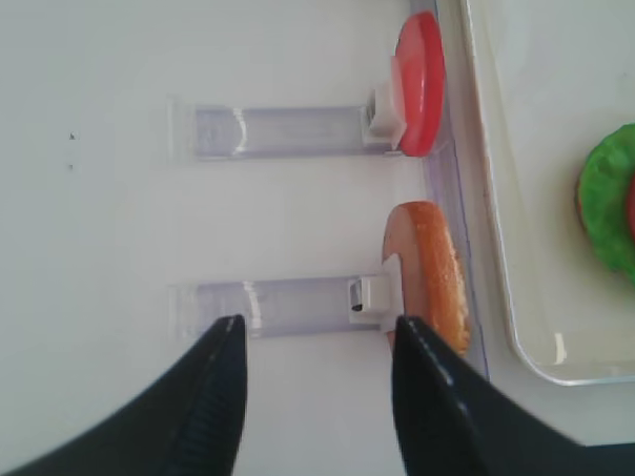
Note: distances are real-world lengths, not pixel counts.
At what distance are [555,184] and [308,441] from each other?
229 millimetres

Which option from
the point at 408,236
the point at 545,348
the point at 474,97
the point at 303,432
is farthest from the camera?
the point at 474,97

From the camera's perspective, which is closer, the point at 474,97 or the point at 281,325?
the point at 281,325

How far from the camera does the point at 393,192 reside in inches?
13.22

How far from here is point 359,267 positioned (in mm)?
323

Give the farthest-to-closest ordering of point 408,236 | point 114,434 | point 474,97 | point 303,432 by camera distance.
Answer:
1. point 474,97
2. point 303,432
3. point 408,236
4. point 114,434

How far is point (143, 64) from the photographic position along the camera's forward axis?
0.34 meters

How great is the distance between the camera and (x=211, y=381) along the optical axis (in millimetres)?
87

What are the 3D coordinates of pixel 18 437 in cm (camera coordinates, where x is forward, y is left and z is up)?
(28.5, 16.2, -10.8)

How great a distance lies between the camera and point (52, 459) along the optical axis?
0.213ft

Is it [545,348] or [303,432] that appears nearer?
[303,432]

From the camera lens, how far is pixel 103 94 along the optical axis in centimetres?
33.4

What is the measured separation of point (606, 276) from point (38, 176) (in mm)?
363

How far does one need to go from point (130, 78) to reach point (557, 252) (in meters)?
0.30

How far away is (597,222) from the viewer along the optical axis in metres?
0.32

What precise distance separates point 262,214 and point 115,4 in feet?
0.59

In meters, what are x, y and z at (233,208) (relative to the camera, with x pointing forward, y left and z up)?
(0.325, 0.053, 0.019)

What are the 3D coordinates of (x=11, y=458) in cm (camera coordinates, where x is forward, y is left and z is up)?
(28.3, 16.4, -11.8)

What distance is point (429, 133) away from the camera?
0.920ft

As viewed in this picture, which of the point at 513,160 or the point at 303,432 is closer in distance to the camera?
the point at 303,432

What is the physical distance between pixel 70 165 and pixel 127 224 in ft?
0.17

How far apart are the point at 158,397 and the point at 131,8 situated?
0.34 m

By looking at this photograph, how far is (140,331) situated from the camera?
0.30 m
